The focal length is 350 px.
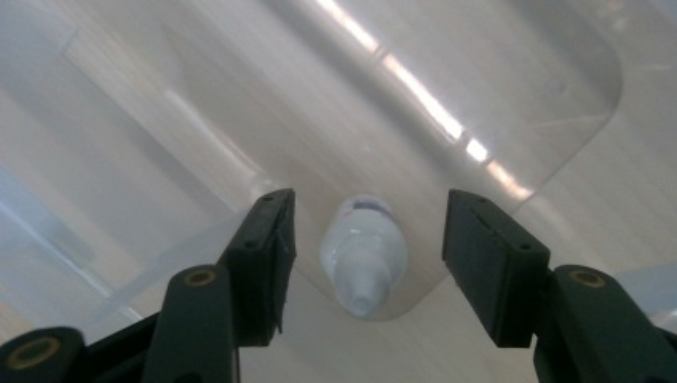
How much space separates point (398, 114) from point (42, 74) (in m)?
0.179

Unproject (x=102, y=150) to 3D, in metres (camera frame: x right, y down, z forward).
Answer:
(-0.121, -0.021, 0.178)

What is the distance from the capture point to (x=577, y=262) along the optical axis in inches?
6.97

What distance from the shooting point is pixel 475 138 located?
16.9cm

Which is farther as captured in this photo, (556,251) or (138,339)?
(556,251)

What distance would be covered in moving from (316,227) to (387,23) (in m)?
0.105

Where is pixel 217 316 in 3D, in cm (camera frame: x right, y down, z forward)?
(-2.0, 2.1, 5.8)

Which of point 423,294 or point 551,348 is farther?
point 423,294

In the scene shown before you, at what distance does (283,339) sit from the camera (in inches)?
7.43

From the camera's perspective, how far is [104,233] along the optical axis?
184 mm

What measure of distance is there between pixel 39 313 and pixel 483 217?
23.8 centimetres

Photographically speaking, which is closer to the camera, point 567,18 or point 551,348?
point 551,348

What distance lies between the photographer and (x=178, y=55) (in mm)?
169

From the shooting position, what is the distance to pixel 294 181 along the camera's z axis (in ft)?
0.577

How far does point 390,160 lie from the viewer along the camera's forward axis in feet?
0.566

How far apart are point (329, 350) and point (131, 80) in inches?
6.84

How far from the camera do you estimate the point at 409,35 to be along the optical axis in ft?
0.536
